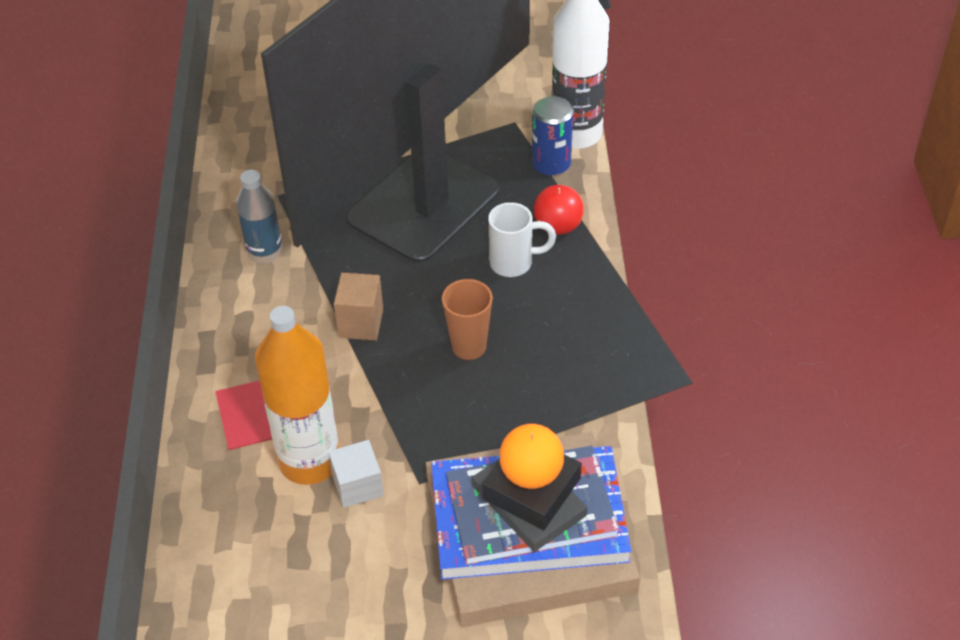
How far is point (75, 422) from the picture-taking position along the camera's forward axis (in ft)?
9.294

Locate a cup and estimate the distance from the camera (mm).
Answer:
(467,317), 2048 mm

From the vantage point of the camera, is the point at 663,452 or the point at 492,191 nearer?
the point at 492,191

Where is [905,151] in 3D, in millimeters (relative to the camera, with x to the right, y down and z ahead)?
(973, -385, 3290)

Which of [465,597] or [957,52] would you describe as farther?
[957,52]

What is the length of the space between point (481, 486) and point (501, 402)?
0.240 meters

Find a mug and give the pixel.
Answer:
(514, 239)

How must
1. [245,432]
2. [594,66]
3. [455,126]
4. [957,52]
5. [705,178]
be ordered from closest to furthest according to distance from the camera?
[245,432] < [594,66] < [455,126] < [957,52] < [705,178]

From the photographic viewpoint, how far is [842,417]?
2.804m

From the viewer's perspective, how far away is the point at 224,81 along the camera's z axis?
2.566 meters

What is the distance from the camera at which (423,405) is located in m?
2.084

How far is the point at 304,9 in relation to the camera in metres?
2.696

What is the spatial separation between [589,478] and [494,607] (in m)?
0.213

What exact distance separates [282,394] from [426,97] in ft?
1.798

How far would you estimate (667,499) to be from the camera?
8.821 ft

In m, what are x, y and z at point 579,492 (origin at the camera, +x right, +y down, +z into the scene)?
(0.130, 0.226, 1.885)

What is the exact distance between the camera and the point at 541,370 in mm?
2122

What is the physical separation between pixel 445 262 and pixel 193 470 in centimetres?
52.3

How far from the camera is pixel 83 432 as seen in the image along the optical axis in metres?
2.816
